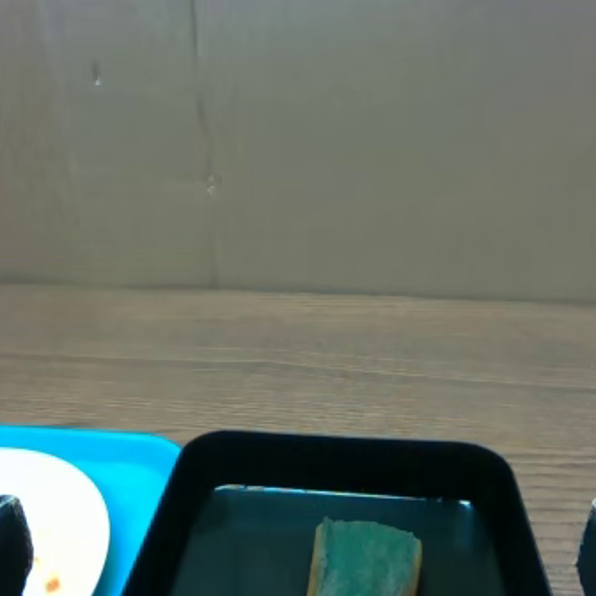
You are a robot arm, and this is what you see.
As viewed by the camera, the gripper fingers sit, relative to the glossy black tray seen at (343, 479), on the left.
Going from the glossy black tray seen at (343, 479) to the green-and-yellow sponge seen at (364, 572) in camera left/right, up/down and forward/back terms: 0 centimeters to the right, 2 centimeters down and 8 centimeters back.
